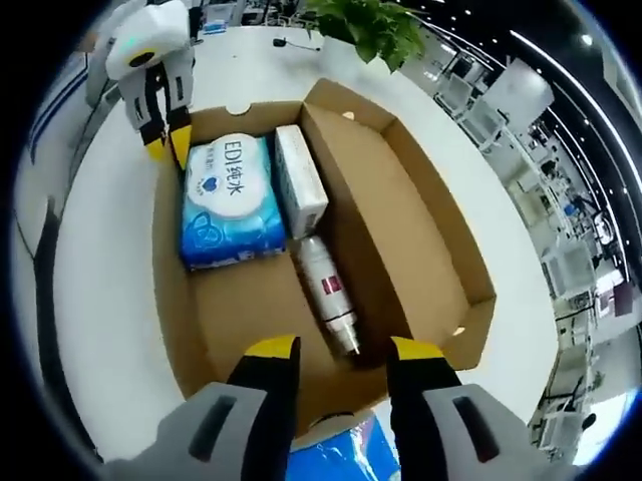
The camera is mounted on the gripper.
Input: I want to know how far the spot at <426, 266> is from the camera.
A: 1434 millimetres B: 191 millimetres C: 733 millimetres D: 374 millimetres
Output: B
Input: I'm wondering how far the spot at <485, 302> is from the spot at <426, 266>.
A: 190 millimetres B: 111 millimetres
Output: B
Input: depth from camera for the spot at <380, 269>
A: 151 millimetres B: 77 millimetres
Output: A
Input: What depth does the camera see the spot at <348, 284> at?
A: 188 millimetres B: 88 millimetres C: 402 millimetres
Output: A
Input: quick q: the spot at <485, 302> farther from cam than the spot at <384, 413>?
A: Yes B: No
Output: A
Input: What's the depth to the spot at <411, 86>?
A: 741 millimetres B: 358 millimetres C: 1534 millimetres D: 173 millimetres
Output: A
